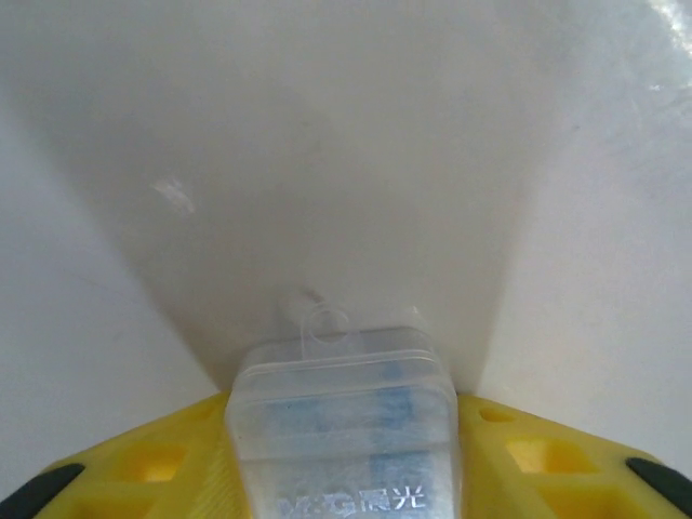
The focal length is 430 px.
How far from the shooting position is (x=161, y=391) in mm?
91

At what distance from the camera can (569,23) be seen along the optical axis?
65 millimetres

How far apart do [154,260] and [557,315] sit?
79 mm

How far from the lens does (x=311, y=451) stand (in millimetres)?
77

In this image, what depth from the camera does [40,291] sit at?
0.270ft

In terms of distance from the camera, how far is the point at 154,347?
87 millimetres

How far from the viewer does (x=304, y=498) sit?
0.078 m

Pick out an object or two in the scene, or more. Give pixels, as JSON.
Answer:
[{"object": "clear box", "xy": [344, 422]}]

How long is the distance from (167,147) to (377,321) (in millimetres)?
50

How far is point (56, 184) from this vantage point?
0.245 ft

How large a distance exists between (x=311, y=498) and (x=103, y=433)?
0.052 meters

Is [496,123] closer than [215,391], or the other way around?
[496,123]

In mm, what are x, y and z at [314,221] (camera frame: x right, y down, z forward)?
(-6, -6, 77)

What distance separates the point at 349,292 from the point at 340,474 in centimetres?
3.3

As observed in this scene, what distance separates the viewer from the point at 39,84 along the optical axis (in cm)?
6.8

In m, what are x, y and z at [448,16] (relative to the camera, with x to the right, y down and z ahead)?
(0.016, -0.037, 0.065)
